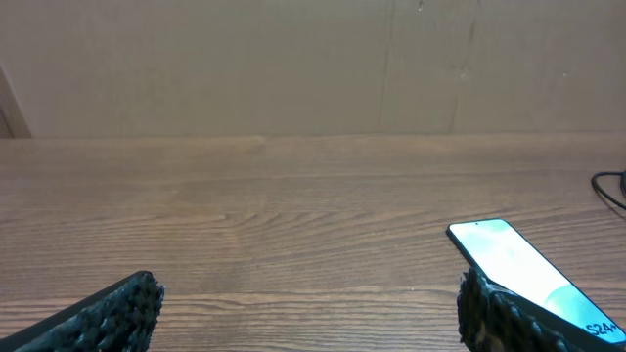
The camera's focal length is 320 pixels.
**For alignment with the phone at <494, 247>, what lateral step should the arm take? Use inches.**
That's 7.6 in right.

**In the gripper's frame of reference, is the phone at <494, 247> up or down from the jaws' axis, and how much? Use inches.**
Move 5.7 in down.

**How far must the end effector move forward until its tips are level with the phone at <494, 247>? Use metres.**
Roughly 0.199 m ahead of the tips.

